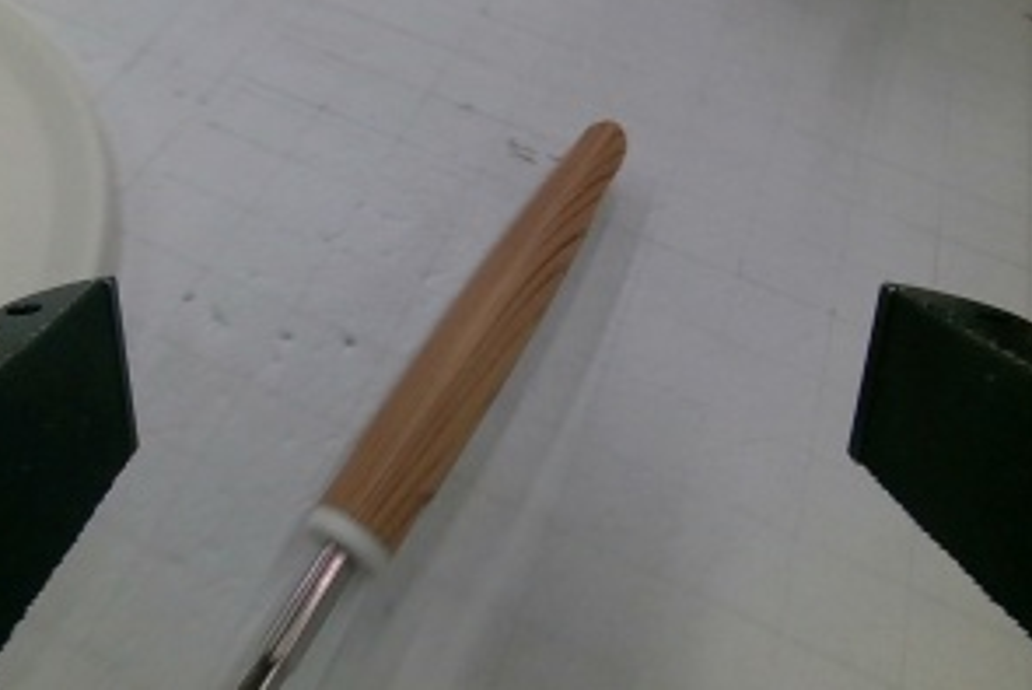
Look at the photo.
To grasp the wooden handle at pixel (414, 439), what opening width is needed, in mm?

The wooden handle at pixel (414, 439) is approximately 17 millimeters in width.

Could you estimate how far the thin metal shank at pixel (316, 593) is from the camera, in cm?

The thin metal shank at pixel (316, 593) appears at a camera distance of 14.5 centimeters.

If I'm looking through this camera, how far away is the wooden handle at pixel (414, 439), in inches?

Looking through the camera, the wooden handle at pixel (414, 439) is about 5.6 inches away.

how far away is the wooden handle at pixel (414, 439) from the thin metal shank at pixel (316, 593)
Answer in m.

The direct distance between the thin metal shank at pixel (316, 593) and the wooden handle at pixel (414, 439) works out to 0.036 meters.

